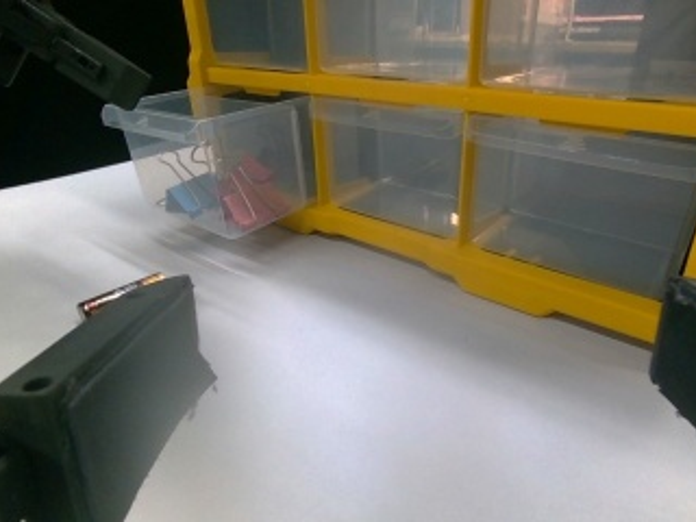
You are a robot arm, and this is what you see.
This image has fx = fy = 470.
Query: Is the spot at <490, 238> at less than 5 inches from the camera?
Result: no
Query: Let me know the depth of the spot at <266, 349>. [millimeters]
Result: approx. 251 millimeters
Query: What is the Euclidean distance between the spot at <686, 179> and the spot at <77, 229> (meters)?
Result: approx. 0.425 meters
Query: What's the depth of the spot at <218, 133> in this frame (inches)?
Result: approx. 11.1 inches
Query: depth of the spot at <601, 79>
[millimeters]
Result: approx. 203 millimeters
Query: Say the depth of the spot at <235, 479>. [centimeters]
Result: approx. 18.1 centimeters
